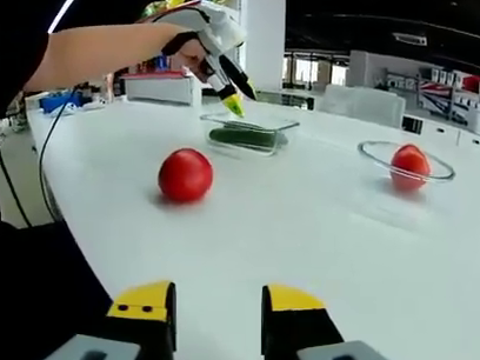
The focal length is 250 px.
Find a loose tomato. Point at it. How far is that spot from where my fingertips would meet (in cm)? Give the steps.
Where the fingertips would meet: pixel (243, 266), depth ≈ 12.8 cm
Loose tomato: pixel (185, 175), depth ≈ 29.7 cm
Forward = object depth − fingertip depth = 29.7 − 12.8 = 16.9 cm
Right of the fingertips ≈ -5.7 cm
Down from the fingertips ≈ -4.3 cm
Total distance = √(forward² + right² + down²) = √(16.9² + (-5.7)² + (-4.3)²) = 18.3 cm
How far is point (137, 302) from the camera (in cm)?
8.1
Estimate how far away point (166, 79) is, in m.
1.26
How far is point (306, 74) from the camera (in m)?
5.13
